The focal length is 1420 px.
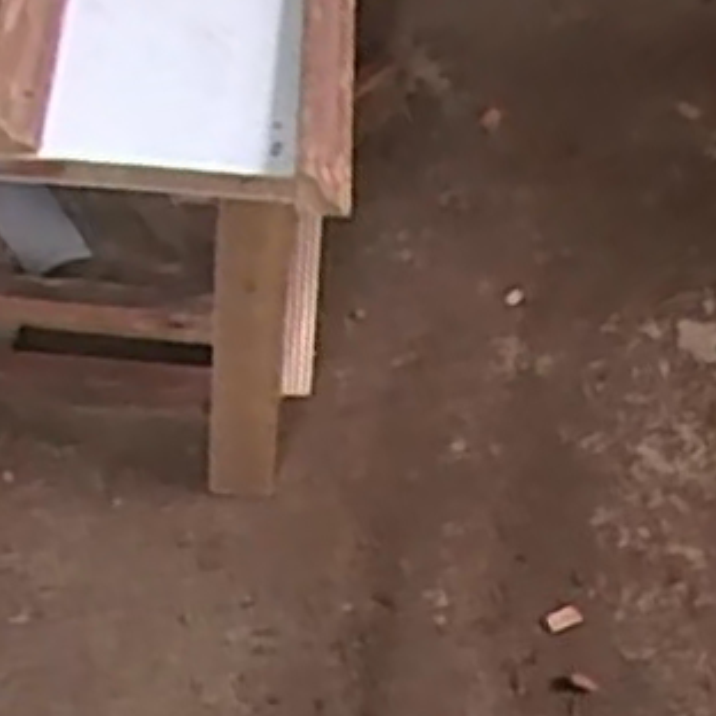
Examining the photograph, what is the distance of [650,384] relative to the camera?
41.70 inches

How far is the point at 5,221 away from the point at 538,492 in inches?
17.75

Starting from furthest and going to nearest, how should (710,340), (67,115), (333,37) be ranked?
(710,340) > (333,37) > (67,115)

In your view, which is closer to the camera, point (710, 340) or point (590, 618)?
point (590, 618)

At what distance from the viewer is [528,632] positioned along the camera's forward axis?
928mm

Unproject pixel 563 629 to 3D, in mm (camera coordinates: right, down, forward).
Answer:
(136, 180, 931)

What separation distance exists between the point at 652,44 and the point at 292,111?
631 mm

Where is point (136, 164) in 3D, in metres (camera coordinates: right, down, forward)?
(-0.114, -0.099, 0.742)

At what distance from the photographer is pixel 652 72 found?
1276 millimetres

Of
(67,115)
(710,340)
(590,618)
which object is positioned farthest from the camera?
(710,340)

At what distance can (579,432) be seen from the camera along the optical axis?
1031 mm

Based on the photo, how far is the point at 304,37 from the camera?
80.1 cm

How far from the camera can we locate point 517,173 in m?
1.19

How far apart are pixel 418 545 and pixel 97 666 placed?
0.23 meters

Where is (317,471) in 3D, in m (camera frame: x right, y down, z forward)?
(-0.028, 0.080, 0.999)

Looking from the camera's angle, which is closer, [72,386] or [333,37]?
[333,37]

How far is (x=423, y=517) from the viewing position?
980mm

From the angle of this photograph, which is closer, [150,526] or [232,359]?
[232,359]

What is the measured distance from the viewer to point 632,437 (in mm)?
1032

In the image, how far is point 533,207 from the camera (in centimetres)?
116.8

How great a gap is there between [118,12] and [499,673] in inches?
18.25

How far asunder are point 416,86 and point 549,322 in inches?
10.02

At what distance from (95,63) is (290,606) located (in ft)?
1.21
